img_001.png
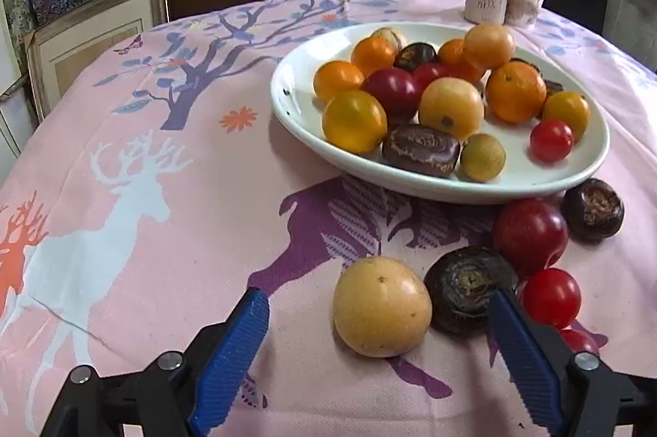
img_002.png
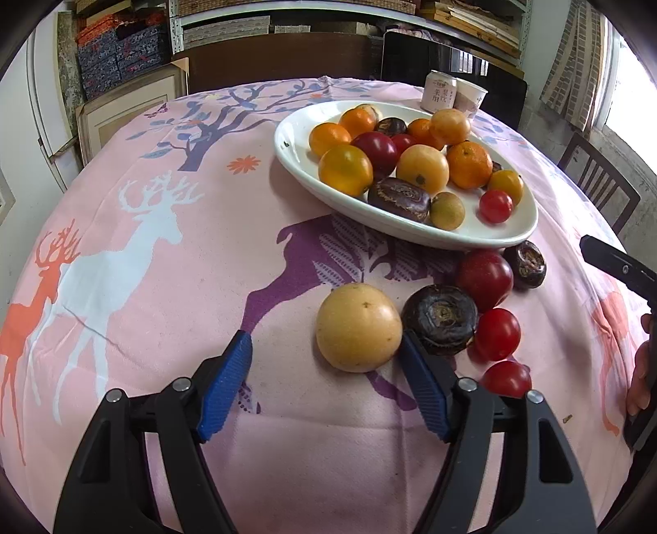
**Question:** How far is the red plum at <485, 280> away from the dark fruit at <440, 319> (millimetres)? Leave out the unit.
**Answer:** 37

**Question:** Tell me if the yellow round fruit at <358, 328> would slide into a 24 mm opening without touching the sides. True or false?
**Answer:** False

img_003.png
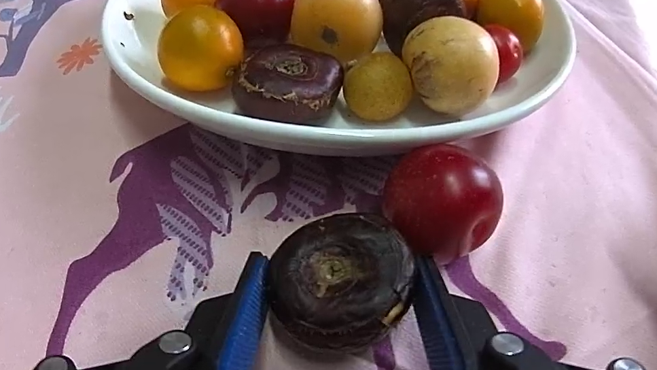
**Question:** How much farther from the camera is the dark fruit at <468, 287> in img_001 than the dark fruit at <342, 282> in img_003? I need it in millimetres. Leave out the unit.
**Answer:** 32

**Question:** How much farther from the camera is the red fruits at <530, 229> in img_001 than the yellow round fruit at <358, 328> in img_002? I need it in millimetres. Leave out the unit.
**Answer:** 49

